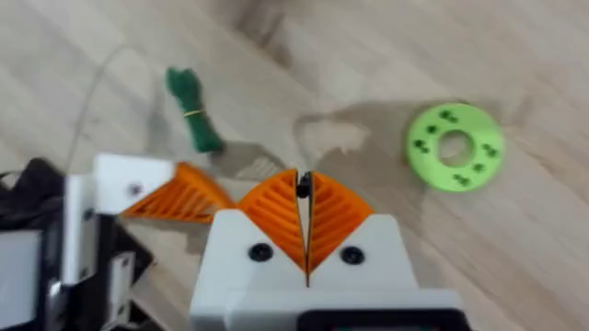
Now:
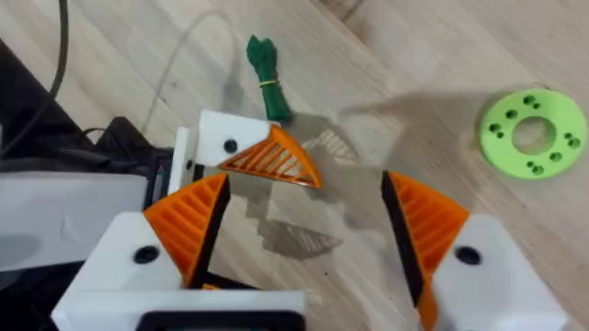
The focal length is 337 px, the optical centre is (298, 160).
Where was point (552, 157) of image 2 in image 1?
[477, 168]
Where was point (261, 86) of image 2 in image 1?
[186, 117]
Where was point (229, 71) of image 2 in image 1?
[152, 103]
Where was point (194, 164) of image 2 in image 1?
[95, 214]
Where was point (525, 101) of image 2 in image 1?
[444, 116]
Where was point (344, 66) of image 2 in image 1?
[269, 92]
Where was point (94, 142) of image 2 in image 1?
[11, 190]
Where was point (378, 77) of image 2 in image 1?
[304, 101]
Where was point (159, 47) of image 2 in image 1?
[75, 83]
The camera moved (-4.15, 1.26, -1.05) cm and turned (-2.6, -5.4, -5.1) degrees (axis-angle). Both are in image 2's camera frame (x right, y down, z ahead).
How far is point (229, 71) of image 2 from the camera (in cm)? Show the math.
Match in image 1: (152, 103)
Lens distortion: small
Corrected for the turn = (152, 103) rotated by (2.6, 5.4, 5.1) degrees = (193, 78)
Disparity in x = 193 - 229 = -36 px
Pixels from centre = 193 - 298 = -105 px
Depth = (focal length × move right - pixels from centre × move ahead) / disparity = (337 × (-4.15) - (-105) × (-1.05)) / (-36) = (-1398.55 - 110.25) / (-36) = -1508.8 / (-36) = 41.9 cm
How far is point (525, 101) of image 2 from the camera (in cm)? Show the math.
Match in image 1: (444, 116)
Lens distortion: small
Corrected for the turn = (444, 116) rotated by (2.6, 5.4, 5.1) degrees = (489, 113)
Disparity in x = 489 - 525 = -36 px
Pixels from centre = 489 - 298 = 191 px
Depth = (focal length × move right - pixels from centre × move ahead) / disparity = (337 × (-4.15) - 191 × (-1.05)) / (-36) = (-1398.55 - (-200.55)) / (-36) = -1198 / (-36) = 33.3 cm
